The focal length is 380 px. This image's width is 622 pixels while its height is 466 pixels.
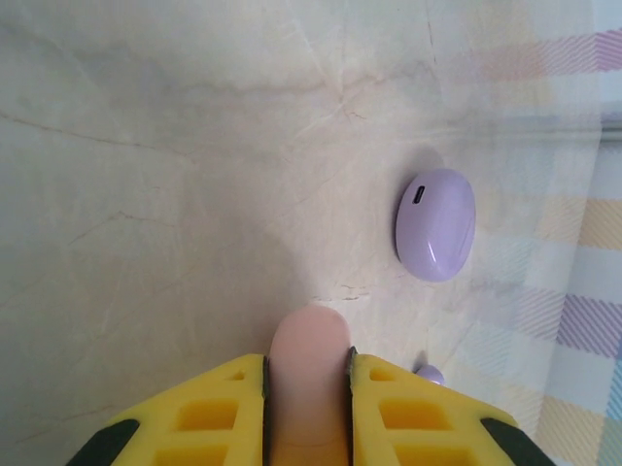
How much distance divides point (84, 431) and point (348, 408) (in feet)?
0.180

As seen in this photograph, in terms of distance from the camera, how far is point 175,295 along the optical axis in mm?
89

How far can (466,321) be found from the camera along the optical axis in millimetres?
251

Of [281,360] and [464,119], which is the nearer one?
[281,360]

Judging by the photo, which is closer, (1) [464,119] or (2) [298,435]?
(2) [298,435]

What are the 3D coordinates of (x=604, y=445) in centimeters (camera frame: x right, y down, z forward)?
(45.5, 32.2, 57.8)

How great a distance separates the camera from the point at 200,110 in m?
0.087

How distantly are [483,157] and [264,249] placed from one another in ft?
0.578

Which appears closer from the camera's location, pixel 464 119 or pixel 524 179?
pixel 464 119

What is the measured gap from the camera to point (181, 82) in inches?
3.26

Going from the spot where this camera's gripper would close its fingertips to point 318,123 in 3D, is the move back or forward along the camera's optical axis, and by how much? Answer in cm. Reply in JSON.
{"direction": "forward", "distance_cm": 2.4}

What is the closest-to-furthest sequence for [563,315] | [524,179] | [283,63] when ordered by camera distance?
[283,63], [524,179], [563,315]

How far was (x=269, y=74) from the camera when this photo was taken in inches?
3.96

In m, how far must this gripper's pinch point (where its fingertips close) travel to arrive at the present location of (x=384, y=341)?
0.085

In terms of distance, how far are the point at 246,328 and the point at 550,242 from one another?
44.1cm

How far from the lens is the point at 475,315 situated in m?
0.262

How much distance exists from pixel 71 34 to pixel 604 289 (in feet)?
2.586

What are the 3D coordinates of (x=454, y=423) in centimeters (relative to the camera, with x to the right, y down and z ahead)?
(2.6, 3.3, 6.5)

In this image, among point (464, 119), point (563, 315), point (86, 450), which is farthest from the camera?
point (563, 315)

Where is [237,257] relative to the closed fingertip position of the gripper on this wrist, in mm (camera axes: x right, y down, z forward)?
(-19, -29, 9)

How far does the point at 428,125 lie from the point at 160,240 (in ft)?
0.432

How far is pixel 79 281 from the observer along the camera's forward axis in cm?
7.3

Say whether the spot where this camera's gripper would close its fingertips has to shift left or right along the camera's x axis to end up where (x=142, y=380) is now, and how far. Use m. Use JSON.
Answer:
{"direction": "left", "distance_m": 0.038}

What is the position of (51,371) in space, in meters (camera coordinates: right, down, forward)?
(-0.048, 0.026, 0.072)

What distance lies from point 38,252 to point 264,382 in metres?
0.049

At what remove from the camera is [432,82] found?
0.551ft

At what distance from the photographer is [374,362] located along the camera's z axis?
8.4 cm
